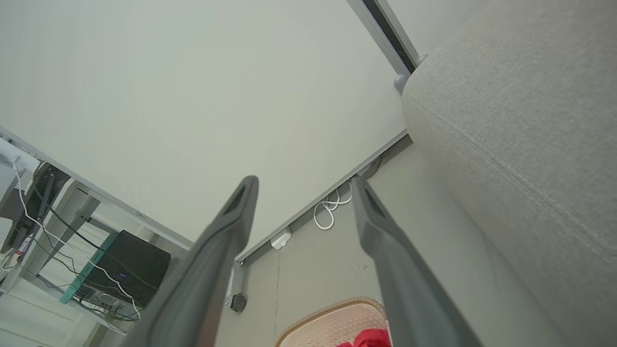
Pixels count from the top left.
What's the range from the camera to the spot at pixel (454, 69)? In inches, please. From the lens, the spot at pixel (454, 69) is about 12.6 in away.
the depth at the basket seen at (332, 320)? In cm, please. The basket seen at (332, 320) lies at roughly 47.4 cm from the camera.
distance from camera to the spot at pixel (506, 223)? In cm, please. The camera sees the spot at pixel (506, 223) at a depth of 21.8 cm.
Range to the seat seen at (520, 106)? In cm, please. The distance between the lens and the seat seen at (520, 106) is 21.3 cm.
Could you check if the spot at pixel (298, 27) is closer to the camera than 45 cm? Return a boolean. False
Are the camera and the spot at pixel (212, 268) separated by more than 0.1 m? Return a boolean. False
